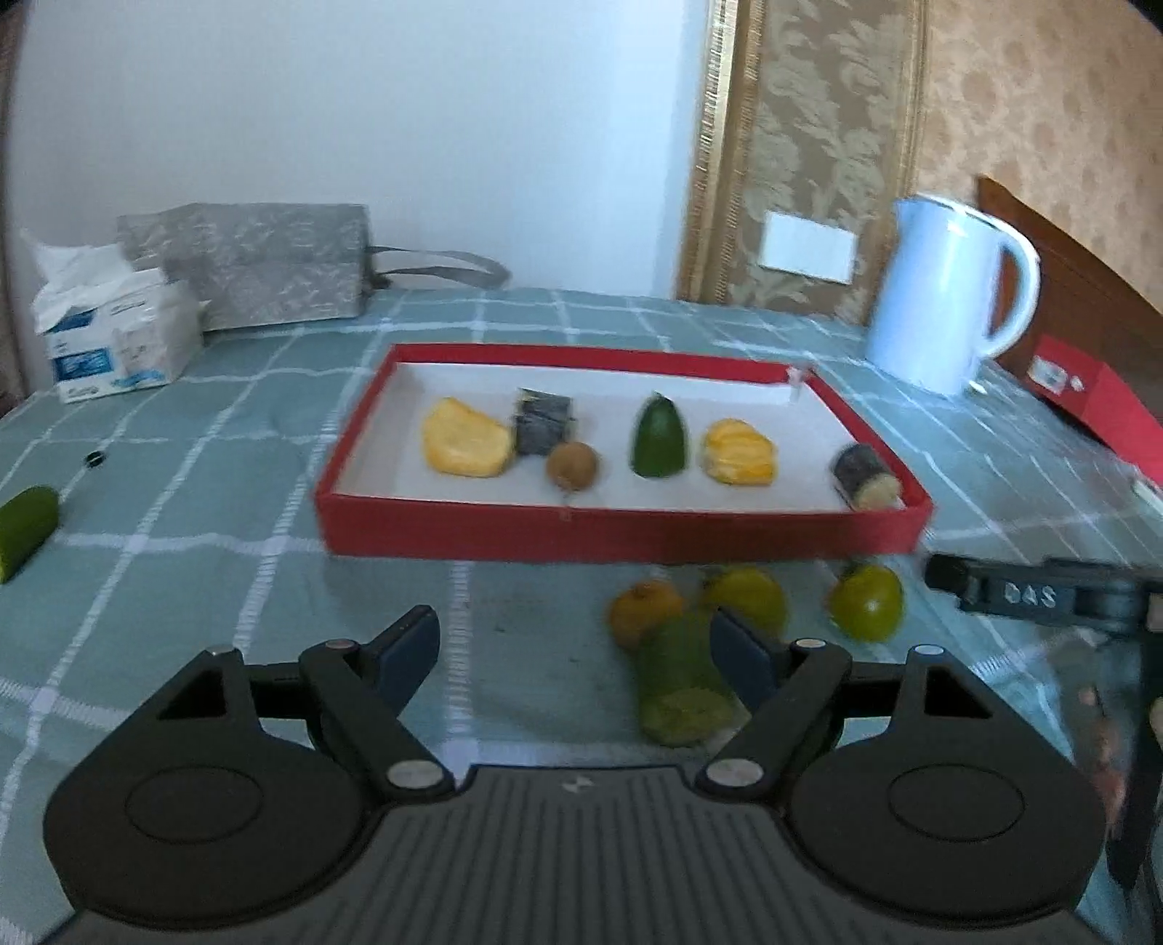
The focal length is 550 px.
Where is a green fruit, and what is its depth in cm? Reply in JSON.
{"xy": [660, 437], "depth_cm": 30.1}
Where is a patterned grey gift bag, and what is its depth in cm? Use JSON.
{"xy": [264, 264], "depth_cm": 44.4}
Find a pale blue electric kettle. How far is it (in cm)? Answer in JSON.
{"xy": [930, 336], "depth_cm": 52.4}
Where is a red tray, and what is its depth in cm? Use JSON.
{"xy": [474, 520], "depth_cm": 22.3}
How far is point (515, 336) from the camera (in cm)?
49.2
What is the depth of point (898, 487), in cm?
28.3
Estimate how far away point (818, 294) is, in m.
0.79
